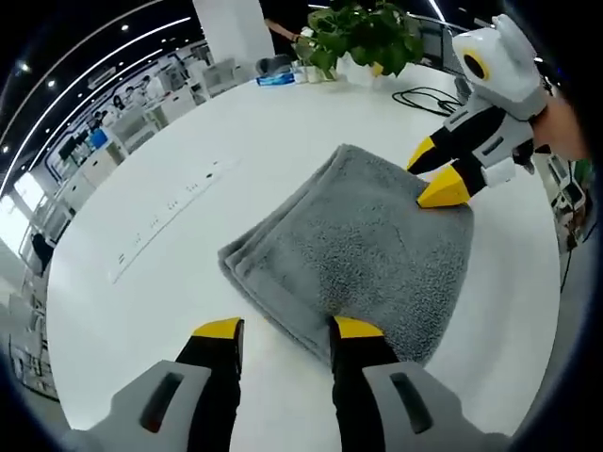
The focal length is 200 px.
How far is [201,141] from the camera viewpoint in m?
0.393

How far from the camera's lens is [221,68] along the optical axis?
1798 mm

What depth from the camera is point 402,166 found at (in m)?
0.234

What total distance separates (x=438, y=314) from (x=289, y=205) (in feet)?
0.496

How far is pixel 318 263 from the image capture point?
0.140m

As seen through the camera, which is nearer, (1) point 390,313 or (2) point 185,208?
(1) point 390,313

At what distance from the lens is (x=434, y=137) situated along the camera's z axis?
15.7 cm

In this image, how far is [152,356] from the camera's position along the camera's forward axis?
0.453 ft

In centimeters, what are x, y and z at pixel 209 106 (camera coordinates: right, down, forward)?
(-32.3, -46.3, 60.0)

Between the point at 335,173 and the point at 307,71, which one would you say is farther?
the point at 307,71

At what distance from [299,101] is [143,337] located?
1.835ft

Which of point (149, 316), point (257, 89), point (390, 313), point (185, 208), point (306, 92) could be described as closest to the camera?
point (390, 313)

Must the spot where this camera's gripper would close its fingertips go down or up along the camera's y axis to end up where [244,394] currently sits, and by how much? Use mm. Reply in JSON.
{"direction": "down", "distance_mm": 82}

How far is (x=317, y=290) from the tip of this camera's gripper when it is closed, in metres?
0.021

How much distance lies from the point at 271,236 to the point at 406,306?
0.116 meters

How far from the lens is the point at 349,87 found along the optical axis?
477 mm

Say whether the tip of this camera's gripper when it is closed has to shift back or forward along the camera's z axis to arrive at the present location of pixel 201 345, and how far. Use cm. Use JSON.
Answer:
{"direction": "back", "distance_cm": 5.1}

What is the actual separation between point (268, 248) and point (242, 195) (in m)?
0.117

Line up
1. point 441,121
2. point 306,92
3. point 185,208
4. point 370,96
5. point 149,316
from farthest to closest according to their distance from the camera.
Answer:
point 306,92 → point 370,96 → point 441,121 → point 185,208 → point 149,316

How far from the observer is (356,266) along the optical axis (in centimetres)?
13.3

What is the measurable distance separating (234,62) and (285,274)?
9.584 feet

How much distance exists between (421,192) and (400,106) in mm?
348

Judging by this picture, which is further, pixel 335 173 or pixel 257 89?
pixel 257 89

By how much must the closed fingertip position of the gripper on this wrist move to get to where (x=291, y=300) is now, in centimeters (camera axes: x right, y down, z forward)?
(0.0, -0.1, 0.9)

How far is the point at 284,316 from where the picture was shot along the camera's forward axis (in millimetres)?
131

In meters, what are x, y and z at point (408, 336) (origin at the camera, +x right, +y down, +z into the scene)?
(0.073, 0.069, 0.101)

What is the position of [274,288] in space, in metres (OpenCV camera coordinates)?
(-0.015, 0.043, 0.141)
